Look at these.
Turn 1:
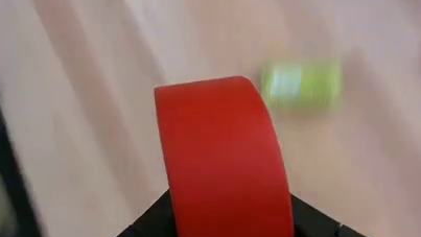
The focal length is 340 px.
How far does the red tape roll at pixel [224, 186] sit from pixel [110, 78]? 22.4 centimetres.
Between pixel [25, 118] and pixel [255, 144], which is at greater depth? Pixel [25, 118].
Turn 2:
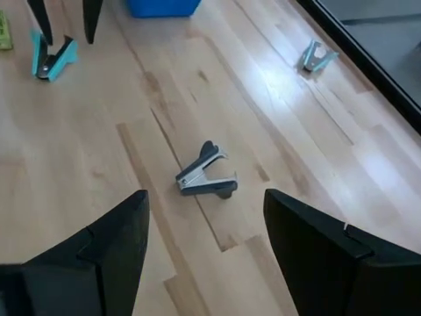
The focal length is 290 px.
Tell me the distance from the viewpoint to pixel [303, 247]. 8.1 centimetres.
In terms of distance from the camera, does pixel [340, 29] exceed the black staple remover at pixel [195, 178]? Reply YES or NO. YES.
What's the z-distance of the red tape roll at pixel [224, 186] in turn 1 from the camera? 7.1 centimetres.
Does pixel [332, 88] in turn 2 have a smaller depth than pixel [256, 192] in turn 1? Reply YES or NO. NO.
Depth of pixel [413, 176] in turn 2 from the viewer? 38.9 centimetres.
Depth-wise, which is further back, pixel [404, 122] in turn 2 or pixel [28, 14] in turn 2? Pixel [404, 122] in turn 2.
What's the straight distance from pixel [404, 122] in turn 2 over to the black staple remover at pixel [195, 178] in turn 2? 35.6 centimetres.
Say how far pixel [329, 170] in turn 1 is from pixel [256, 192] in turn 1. 17.9 centimetres.
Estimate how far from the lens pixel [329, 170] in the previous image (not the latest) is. 23.4 centimetres.
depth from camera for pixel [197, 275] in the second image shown 23.8 centimetres.
